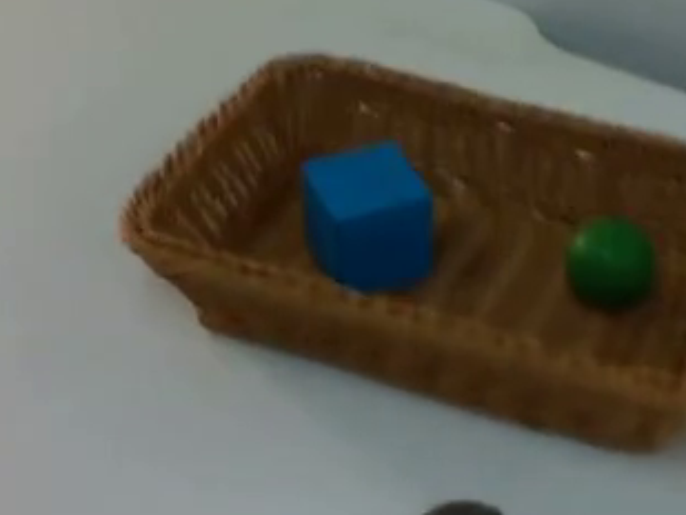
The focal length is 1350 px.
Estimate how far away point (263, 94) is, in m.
0.716
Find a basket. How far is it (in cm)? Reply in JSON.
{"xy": [493, 338], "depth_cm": 56.2}
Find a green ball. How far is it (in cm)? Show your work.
Position in the image: (611, 254)
Edges: (610, 218), (610, 307)
Apparent size = 307 − 218 = 89 px
Real size ≈ 4.2 cm
Distance from the camera = focal length × real size ÷ apparent size = 1350 × 4.2 ÷ 89 = 63.7 cm
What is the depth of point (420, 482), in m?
0.584
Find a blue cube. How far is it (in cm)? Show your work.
Position in the image: (365, 198)
Edges: (307, 224), (431, 212)
Apparent size = √((431 − 307)² + (224 − 212)²) = 125 px
Real size ≈ 6.2 cm
Distance from the camera = focal length × real size ÷ apparent size = 1350 × 6.2 ÷ 125 = 67.0 cm
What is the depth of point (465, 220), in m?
0.708
